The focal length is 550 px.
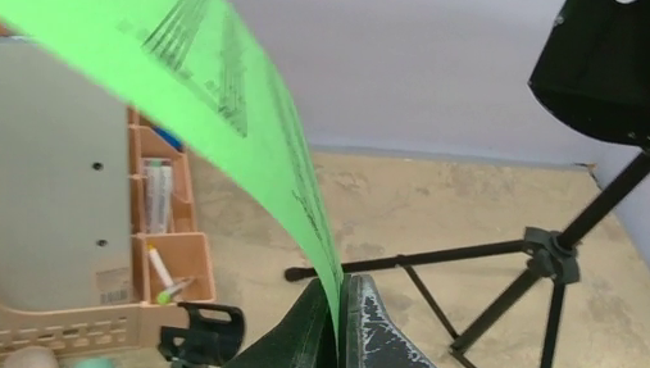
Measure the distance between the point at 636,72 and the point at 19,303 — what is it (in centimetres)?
54.1

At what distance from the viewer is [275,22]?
725 millimetres

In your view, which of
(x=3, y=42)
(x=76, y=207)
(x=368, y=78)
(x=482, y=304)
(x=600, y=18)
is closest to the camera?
(x=600, y=18)

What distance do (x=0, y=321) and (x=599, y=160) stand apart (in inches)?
41.29

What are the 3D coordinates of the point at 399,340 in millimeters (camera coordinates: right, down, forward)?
(13, 27, 95)

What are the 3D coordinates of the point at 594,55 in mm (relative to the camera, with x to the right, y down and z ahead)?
(135, -65, 266)

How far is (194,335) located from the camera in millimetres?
390

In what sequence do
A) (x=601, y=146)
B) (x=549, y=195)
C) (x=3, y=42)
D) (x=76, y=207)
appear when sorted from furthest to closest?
(x=601, y=146) > (x=549, y=195) > (x=76, y=207) > (x=3, y=42)

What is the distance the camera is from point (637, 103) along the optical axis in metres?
0.29

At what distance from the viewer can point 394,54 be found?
0.80 m

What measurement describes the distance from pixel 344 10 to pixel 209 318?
1.573 ft

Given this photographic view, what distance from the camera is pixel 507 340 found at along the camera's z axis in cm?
73.1

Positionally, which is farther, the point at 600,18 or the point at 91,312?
the point at 91,312

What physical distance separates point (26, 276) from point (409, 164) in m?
0.58

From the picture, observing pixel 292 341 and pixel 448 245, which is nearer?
pixel 292 341

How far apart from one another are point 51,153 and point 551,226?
0.77m

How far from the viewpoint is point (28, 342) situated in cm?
53.3

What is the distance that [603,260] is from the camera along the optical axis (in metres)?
0.89

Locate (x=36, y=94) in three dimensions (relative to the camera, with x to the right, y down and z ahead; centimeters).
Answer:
(-21.4, -6.7, 43.0)

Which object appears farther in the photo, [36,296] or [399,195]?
[399,195]

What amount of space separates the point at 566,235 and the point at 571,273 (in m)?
0.04

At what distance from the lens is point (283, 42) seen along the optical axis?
0.75 m

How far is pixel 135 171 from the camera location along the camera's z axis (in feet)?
2.11
